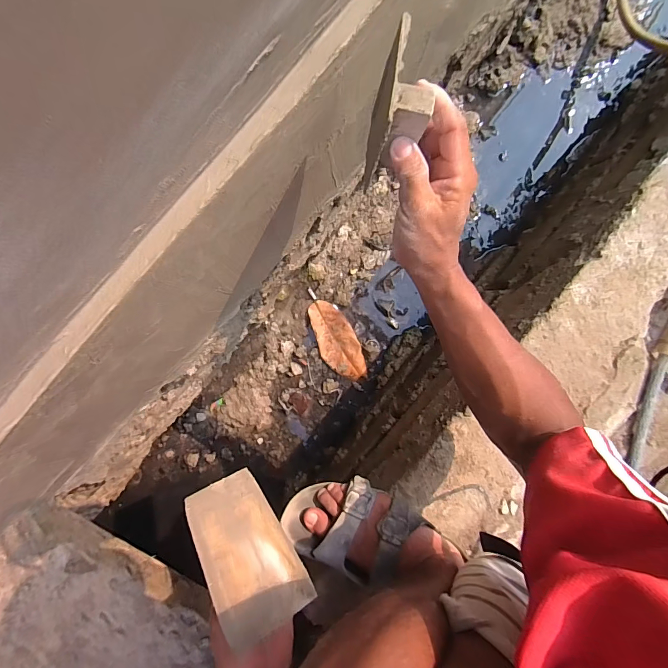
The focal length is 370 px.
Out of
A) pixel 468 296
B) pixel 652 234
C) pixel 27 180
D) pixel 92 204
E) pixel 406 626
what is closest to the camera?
pixel 27 180

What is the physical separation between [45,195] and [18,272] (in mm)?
47

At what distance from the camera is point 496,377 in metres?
0.352

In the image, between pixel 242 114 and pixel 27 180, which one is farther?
pixel 242 114

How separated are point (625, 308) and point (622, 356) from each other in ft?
0.224

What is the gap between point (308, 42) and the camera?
24.8 centimetres

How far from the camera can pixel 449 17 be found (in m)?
0.370

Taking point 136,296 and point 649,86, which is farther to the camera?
point 649,86

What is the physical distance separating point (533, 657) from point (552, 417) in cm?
20.6

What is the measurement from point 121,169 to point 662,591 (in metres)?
0.339

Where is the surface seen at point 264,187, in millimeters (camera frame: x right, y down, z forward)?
(-58, -122, 310)

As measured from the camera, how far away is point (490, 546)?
0.436 metres

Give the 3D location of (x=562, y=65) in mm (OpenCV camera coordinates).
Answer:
(527, -620, 862)

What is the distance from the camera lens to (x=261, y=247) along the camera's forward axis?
412 mm

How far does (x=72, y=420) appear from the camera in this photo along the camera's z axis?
0.331m

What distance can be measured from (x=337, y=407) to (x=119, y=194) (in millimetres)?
734

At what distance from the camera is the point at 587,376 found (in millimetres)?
532

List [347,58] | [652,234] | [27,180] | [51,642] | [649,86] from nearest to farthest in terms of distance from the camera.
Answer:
[27,180], [347,58], [51,642], [652,234], [649,86]

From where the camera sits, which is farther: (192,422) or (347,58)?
(192,422)

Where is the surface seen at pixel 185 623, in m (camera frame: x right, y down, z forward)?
(-0.181, 0.353, 0.455)

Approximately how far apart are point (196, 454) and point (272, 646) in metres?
0.600

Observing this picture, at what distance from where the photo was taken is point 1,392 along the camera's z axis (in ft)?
0.821

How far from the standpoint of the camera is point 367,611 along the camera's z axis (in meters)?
0.264
